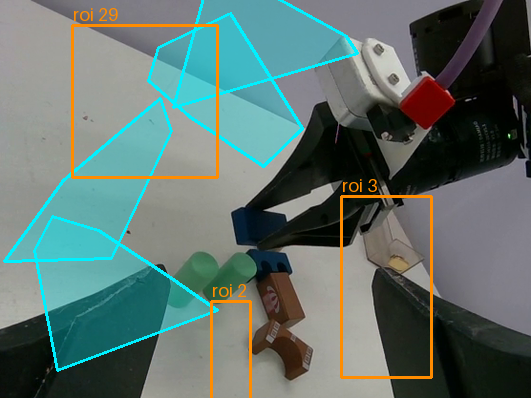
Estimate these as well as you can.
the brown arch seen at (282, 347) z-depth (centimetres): 40.6
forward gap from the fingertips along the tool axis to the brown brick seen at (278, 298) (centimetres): 13.1
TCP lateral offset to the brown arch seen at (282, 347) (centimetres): 0.5 right
